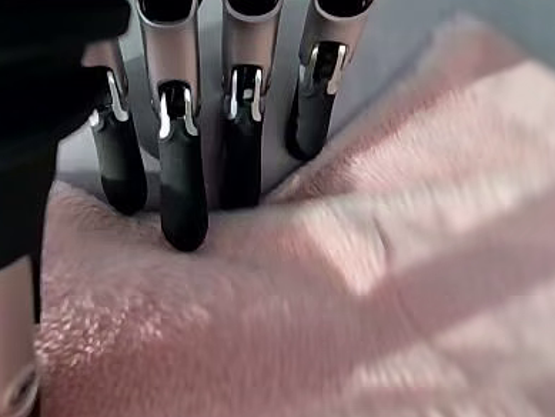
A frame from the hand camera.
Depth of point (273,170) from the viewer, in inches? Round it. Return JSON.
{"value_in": 7}
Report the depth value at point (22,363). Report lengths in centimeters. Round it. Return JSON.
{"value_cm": 8}
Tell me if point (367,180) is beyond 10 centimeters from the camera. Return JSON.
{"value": true}
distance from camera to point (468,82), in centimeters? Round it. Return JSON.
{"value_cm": 19}
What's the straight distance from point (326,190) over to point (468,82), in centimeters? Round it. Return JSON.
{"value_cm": 8}
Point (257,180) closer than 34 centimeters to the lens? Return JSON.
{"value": true}
